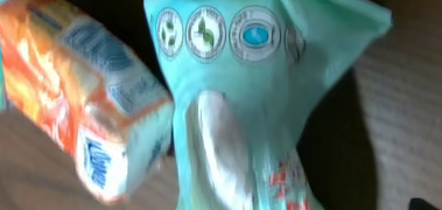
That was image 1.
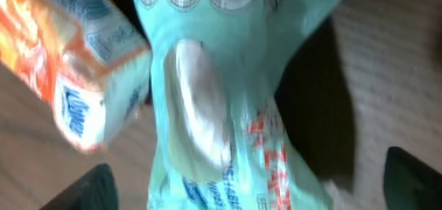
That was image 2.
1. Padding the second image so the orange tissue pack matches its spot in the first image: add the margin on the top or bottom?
top
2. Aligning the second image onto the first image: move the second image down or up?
down
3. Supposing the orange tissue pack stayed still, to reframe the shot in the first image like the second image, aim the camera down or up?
down
